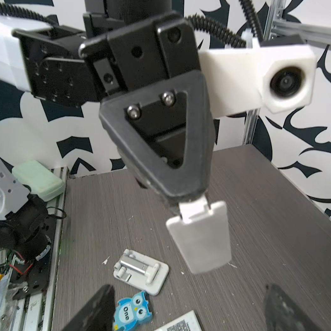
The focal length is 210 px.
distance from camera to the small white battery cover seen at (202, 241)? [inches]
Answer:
Roughly 3.5 in
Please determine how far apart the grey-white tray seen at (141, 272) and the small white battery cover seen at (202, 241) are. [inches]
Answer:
Roughly 16.2 in
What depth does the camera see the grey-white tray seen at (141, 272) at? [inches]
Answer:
Roughly 17.8 in
